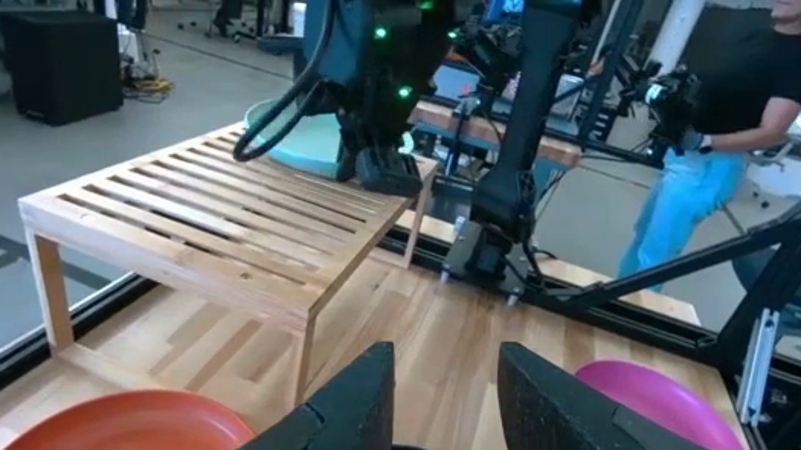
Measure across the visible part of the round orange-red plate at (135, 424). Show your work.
Actual span: about 15.8 cm
Edges: (38, 425), (246, 425)
Span in the image = 246 - 38 = 208 px
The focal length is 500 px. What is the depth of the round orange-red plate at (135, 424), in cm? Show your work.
Distance from the camera = focal length * actual span / span in the image = 500 * 15.8 / 208 = 38.0 cm
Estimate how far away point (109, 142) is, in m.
2.984
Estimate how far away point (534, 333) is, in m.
0.694
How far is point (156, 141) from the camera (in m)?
3.156
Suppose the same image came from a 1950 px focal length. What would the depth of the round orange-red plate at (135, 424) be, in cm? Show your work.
Distance from the camera = focal length * actual span / span in the image = 1950 * 15.8 / 208 = 148.1 cm
